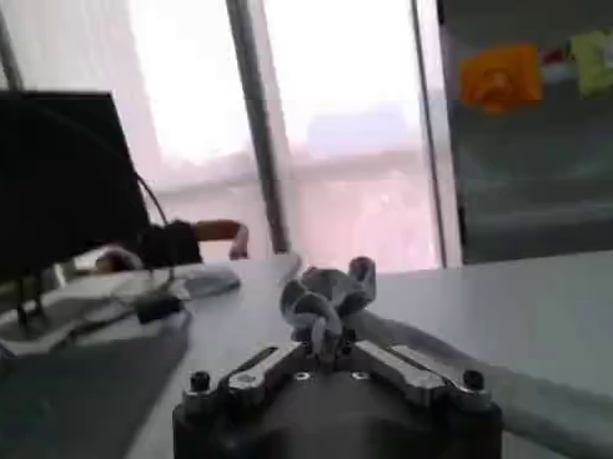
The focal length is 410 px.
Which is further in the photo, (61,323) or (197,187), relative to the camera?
(197,187)

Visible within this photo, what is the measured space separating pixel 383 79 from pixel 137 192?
3.675 feet

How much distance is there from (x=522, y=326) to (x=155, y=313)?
493mm

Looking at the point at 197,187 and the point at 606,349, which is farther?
the point at 197,187

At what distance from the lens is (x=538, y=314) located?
44.3 centimetres

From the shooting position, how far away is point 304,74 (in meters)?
1.725

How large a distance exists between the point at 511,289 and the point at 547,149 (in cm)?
108.1

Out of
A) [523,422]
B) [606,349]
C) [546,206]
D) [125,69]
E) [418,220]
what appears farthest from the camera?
[125,69]

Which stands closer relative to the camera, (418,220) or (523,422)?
(523,422)

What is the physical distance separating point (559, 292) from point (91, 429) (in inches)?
20.37

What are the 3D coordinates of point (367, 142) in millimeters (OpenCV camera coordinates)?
(252, -359, 1715)

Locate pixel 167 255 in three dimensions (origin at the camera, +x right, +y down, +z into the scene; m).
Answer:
(-0.577, 0.106, 1.700)

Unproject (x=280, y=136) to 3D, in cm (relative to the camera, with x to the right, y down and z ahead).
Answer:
(-11.5, -40.6, 180.3)

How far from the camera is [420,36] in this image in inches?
58.68

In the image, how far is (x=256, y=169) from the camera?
187.1 centimetres

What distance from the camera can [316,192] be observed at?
71.52 inches

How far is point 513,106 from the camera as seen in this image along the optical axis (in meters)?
1.040

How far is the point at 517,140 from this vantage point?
4.577 ft

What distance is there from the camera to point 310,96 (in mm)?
1737

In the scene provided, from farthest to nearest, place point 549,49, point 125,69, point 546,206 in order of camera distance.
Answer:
1. point 125,69
2. point 549,49
3. point 546,206

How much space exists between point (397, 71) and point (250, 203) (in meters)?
0.847

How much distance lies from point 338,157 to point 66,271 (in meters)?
1.562

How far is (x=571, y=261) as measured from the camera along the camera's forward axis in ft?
1.879
